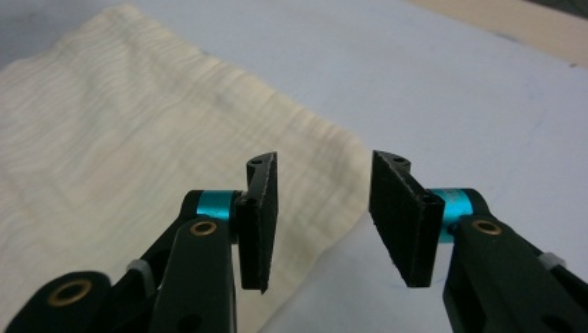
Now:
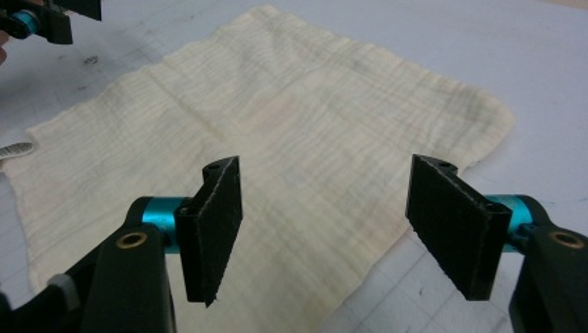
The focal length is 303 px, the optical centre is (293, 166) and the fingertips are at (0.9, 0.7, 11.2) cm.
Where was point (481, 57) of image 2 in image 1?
[359, 90]
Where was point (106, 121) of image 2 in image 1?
out of view
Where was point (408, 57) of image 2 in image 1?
[280, 87]
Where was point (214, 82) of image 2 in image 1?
[45, 124]
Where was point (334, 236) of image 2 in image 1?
out of view
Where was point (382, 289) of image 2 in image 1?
out of view
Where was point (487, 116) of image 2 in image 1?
[350, 180]
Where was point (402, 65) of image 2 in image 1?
[273, 100]
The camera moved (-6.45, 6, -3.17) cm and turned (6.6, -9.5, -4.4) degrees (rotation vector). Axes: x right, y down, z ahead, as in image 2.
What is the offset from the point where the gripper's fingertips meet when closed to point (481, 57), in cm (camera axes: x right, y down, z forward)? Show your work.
In image 1: (359, 90)
Lens distortion: small
With the camera's turn undone = (359, 90) rotated by (-6.6, 9.5, 4.4) degrees = (417, 131)
Disparity in y = 131 - 57 = 74 px
Pixels from centre = 131 - 166 = -35 px
Depth = (focal length * move down - pixels from centre * move ahead) / disparity = (303 * 6 - (-35) * (-3.17)) / 74 = (1818 - 110.95) / 74 = 1707.05 / 74 = 23.1 cm
Right of the camera ~ 14.5 cm
Down from the camera ~ -8.4 cm
Offset = (right, down, depth) - fingertips = (14.5, -8.4, 23.1) - (0.9, 0.7, 11.2) = (13.6, -9.1, 11.9) cm
If I closed now, would that point be between the fingertips? no
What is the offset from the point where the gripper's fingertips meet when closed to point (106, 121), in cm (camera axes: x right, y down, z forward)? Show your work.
In image 1: out of view, so can't triangulate
Estimated depth ~ 26.2 cm
Right of the camera ~ -16.4 cm
Down from the camera ~ -3.9 cm
Offset = (right, down, depth) - fingertips = (-16.4, -3.9, 26.2) - (0.9, 0.7, 11.2) = (-17.3, -4.6, 15.0) cm
If I closed now, would that point be between the fingertips? no
